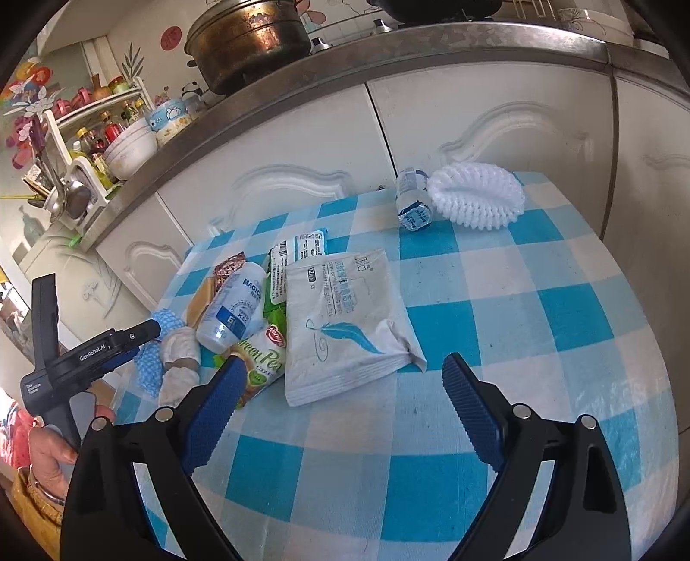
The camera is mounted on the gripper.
### Does the white wipes packet @ (345, 319) measure less than 20 cm from side to side? Write 1 for yes and 0 for no.
1

### Range to the white brush @ (477, 199)?
Around 21.0 cm

